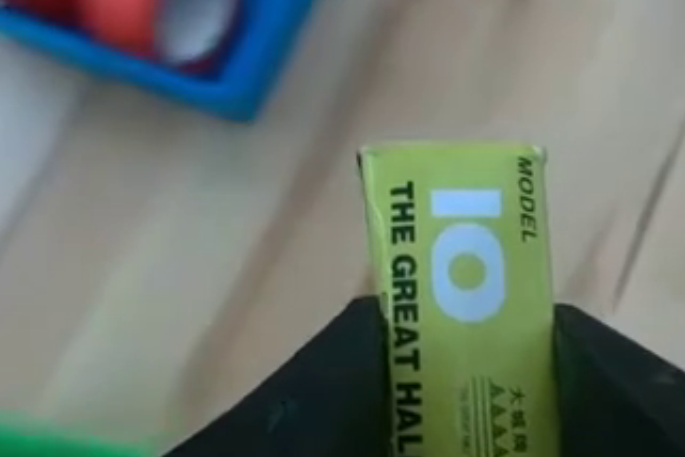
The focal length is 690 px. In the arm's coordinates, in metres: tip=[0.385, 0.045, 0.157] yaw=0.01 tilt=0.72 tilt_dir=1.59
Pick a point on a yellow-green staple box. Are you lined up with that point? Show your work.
Yellow-green staple box: pixel (459, 323)
Going straight down, the gripper lands at: (466, 331)
Gap right in the image ≈ -0.001 m
Gap up in the image ≈ -0.001 m
Image right, in the arm's axes = (cos(yaw), sin(yaw)) = (cos(0.01), sin(0.01)) = (1.000, 0.010)
Image up, in the arm's axes = (-sin(yaw), cos(yaw)) = (-0.010, 1.000)
Move = gap right * image right + gap up * image up = -0.001 * (1.000, 0.010) + (-0.001) * (-0.010, 1.000) = (-0.001, -0.001) m
New position = tip + move = (0.385, 0.045) + (-0.001, -0.001) = (0.384, 0.044) m
Length of the move = sqrt((-0.001)^2 + (-0.001)^2) = 0.001 m
Lined up (within 0.02 m)? 0.001 < 0.02, so yes
